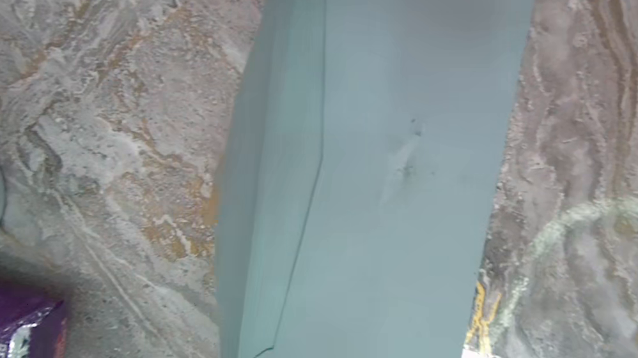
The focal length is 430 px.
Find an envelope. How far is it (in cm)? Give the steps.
Position in the image: (377, 91)
Opposite edges: (231, 122), (498, 175)
Size in the image = √((498 − 231)² + (175 − 122)²) = 272 px
Real size ≈ 12.7 cm
Distance from the camera = focal length × real size / size in the image = 430 × 12.7 / 272 = 20.1 cm
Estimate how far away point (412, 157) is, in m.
0.20
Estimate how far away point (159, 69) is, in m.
0.20
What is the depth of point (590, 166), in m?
0.19
